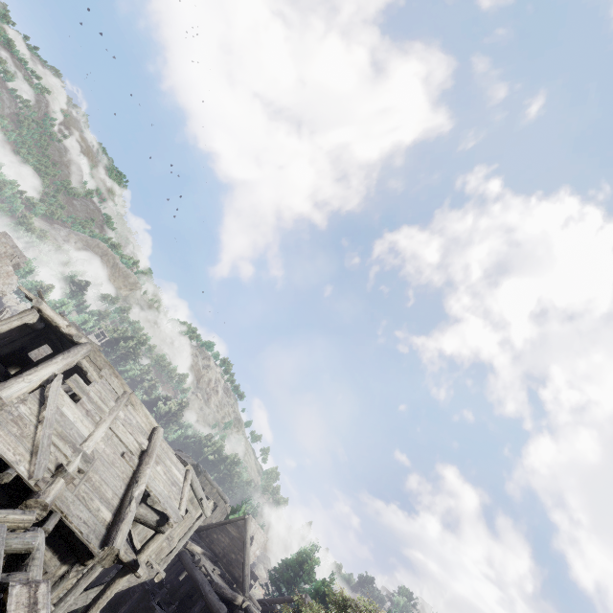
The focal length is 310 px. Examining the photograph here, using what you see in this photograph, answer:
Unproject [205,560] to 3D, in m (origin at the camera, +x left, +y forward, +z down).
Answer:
(6.07, 18.42, 15.28)

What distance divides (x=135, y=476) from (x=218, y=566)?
14701 millimetres

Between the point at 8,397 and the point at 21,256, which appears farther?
the point at 21,256

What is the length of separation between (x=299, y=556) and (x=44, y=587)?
49330 millimetres

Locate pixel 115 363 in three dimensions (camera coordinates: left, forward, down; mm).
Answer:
(47849, 76750, 14271)

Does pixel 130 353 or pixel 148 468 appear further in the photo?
pixel 130 353

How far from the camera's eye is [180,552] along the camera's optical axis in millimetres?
19312

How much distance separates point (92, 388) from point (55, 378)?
77.5 inches

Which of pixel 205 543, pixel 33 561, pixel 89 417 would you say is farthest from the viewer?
pixel 205 543

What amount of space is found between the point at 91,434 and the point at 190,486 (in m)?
6.30

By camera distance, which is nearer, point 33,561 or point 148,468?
point 33,561

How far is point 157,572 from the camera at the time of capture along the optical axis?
12.8m

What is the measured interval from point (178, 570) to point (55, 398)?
19.3 meters

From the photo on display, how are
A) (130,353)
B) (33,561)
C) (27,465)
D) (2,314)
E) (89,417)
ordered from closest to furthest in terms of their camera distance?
(33,561), (27,465), (89,417), (2,314), (130,353)

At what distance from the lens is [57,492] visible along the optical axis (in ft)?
24.1

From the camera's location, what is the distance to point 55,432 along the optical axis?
8.40m

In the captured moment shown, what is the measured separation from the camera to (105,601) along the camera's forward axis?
390 inches

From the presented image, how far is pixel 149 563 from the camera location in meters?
13.0

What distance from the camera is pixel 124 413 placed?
1209 centimetres

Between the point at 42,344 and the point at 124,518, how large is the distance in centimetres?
1295

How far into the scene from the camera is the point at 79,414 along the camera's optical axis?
9.73 metres

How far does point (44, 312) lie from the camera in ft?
38.8

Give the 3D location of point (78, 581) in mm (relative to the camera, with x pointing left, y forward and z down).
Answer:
(8321, 11164, 10030)
